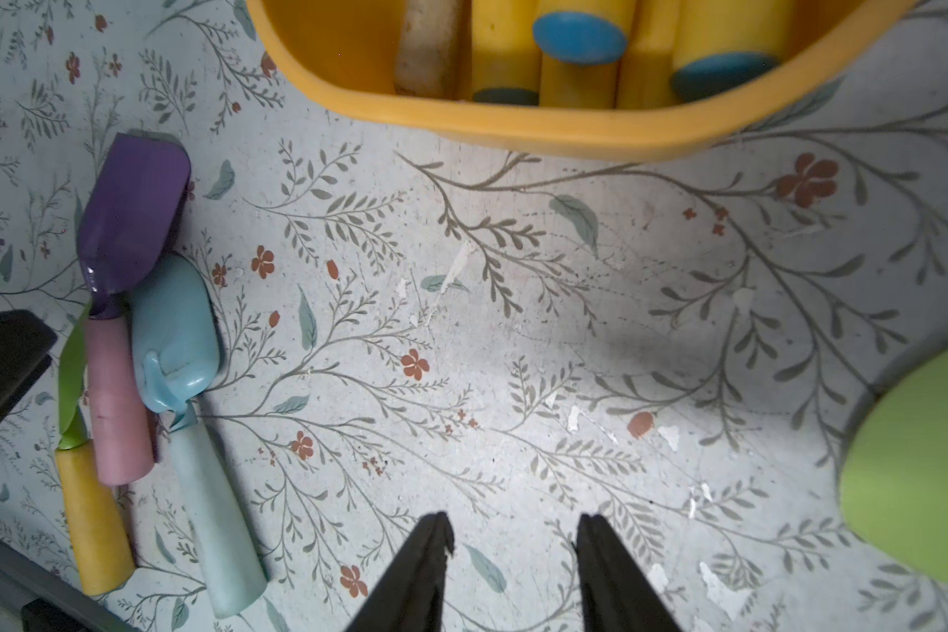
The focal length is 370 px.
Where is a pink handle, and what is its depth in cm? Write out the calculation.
Position in the image: (123, 456)
Edges: (103, 319), (128, 483)
Size in the image = sqrt((128 - 103)**2 + (483 - 319)**2) = 166 px
True size ~ 9.8 cm
Depth = focal length * true size / size in the image = 370 * 9.8 / 166 = 21.8 cm
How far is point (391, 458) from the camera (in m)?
0.189
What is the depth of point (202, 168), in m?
0.215
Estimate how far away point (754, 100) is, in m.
0.068
